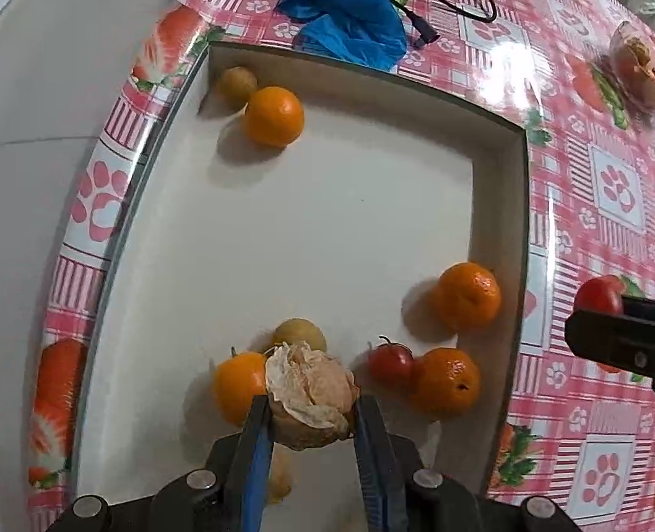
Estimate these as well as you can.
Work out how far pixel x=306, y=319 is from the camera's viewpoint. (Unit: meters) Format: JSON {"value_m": 0.198}
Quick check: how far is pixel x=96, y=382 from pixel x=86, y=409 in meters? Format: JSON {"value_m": 0.015}
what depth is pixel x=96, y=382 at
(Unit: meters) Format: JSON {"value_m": 0.156}
